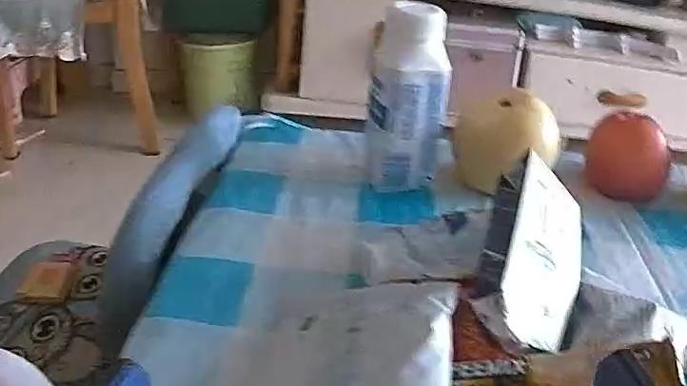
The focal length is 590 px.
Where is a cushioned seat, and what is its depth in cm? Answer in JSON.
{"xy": [39, 304], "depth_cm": 55.0}
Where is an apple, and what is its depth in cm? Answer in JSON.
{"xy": [629, 156], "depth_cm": 43.0}
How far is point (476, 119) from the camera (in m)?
0.425
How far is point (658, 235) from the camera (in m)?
0.410
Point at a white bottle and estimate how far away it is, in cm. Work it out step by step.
Location: (410, 94)
Endpoints: (402, 192), (414, 2)
Apparent span = sqrt((414 - 402)**2 + (192 - 2)**2) = 190 px
True span ~ 13.9 cm
Distance = focal length * true span / apparent span = 590 * 13.9 / 190 = 43.2 cm
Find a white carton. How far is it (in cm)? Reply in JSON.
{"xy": [539, 246], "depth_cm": 30.5}
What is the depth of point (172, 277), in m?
0.329
